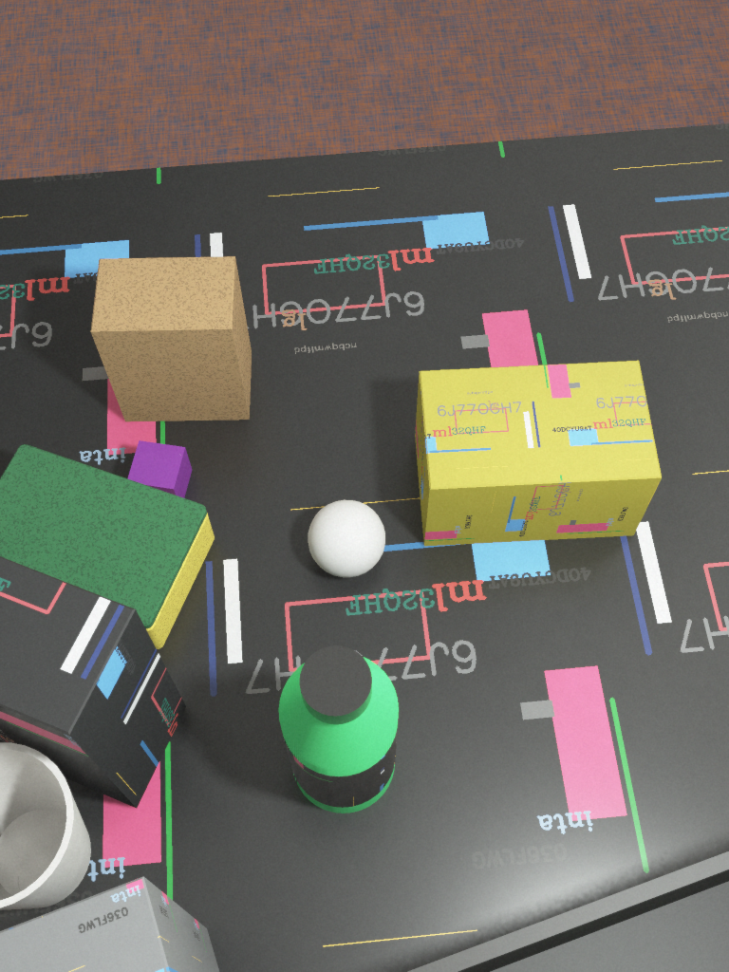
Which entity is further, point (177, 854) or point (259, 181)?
point (259, 181)

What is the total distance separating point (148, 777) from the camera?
57.9 centimetres

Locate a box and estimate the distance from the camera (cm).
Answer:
[533,453], 58.8 cm

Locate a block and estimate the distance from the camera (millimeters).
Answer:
(161,467), 638 millimeters

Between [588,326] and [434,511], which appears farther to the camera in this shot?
[588,326]

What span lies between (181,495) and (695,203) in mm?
395

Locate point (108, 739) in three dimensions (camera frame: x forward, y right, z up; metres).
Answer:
(0.498, -0.113, -0.112)

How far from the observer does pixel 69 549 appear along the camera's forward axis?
0.602 m

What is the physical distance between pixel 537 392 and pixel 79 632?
27.5 centimetres

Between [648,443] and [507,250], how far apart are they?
208mm

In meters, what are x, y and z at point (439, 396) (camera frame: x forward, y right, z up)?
(0.605, 0.040, 0.048)

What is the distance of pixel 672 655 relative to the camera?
61.3 centimetres

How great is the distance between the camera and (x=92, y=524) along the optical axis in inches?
23.95

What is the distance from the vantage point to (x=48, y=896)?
52.0 centimetres

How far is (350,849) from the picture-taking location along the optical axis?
568mm

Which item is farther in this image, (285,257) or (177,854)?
(285,257)

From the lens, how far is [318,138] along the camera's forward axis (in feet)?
5.366

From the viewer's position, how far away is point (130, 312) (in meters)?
0.603

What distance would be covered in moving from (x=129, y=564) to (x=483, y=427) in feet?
0.658
